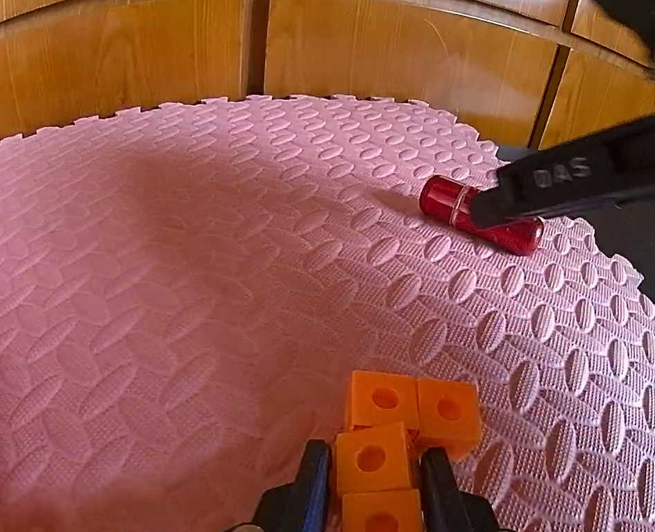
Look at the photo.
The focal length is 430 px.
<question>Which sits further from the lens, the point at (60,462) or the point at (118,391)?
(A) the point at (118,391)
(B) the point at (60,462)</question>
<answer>A</answer>
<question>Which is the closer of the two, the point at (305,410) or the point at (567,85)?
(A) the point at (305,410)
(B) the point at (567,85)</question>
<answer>A</answer>
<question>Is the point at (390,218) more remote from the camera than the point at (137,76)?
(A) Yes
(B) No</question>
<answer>B</answer>
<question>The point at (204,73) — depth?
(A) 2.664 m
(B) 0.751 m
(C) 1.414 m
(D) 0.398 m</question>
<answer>D</answer>
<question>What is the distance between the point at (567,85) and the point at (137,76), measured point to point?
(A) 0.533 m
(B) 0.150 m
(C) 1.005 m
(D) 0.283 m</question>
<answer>A</answer>
